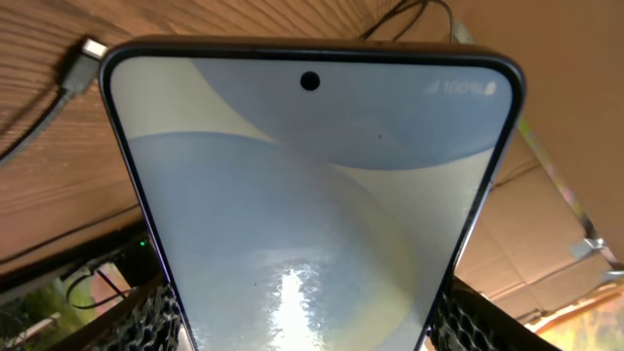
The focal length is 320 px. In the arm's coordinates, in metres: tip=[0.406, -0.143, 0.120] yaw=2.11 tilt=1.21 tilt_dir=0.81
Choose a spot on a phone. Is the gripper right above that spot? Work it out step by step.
Phone: pixel (313, 147)
Going straight down, the gripper lands at: (309, 288)
Offset right in the image ~ 0.024 m
Offset up in the image ~ 0.034 m
Image right, in the arm's axes = (cos(yaw), sin(yaw)) = (cos(2.11), sin(2.11)) = (-0.513, 0.858)
Image up, in the arm's axes = (-sin(yaw), cos(yaw)) = (-0.858, -0.513)
Move = offset right * image right + offset up * image up = 0.024 * (-0.513, 0.858) + 0.034 * (-0.858, -0.513) = (-0.041, 0.003) m
New position = tip + move = (0.406, -0.143) + (-0.041, 0.003) = (0.365, -0.140) m
Length of the move = sqrt((-0.041)**2 + 0.003**2) = 0.041 m
Lined up (within 0.02 m)? 0.041 >= 0.02, so no
